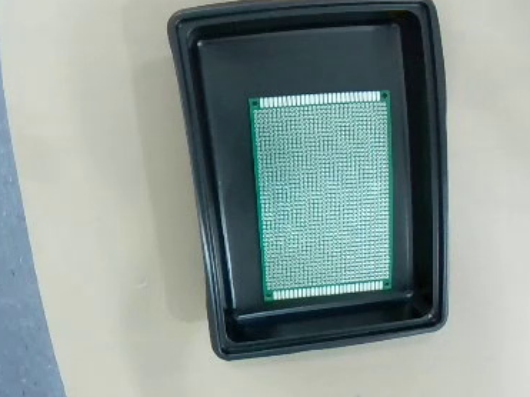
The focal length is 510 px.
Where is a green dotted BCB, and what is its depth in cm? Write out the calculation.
Location: (323, 197)
Opposite edges: (318, 94), (333, 295)
Apparent size = sqrt((333 - 318)**2 + (295 - 94)**2) = 202 px
Real size ~ 12.0 cm
Depth = focal length * real size / apparent size = 510 * 12.0 / 202 = 30.3 cm
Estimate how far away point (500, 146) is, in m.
0.28
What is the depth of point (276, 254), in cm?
30.0
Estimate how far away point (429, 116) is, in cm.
25.0
